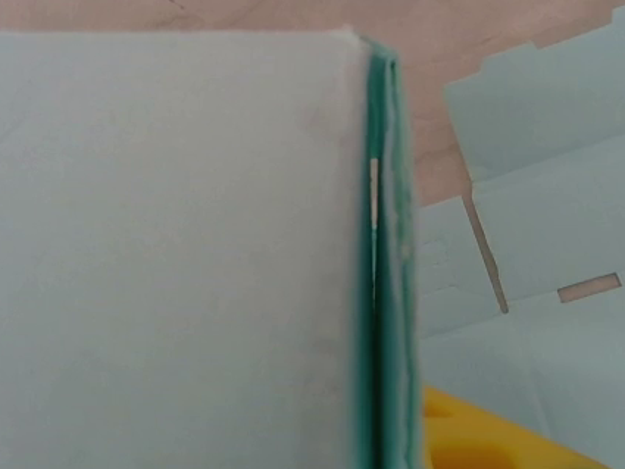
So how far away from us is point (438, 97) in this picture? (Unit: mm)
226mm
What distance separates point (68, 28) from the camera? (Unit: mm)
318mm
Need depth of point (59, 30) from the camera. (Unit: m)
0.323m
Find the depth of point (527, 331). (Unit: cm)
19.4cm
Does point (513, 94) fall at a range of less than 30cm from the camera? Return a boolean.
true
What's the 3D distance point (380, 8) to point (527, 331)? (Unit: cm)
14.8cm
